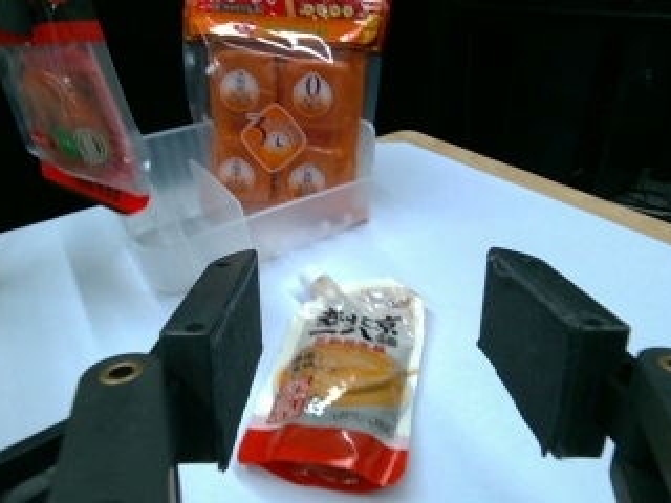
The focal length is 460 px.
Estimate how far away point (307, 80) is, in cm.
40.5
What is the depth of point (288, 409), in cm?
24.9
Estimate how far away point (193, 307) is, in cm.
7.8
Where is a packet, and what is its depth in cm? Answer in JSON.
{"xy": [328, 432], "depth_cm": 23.0}
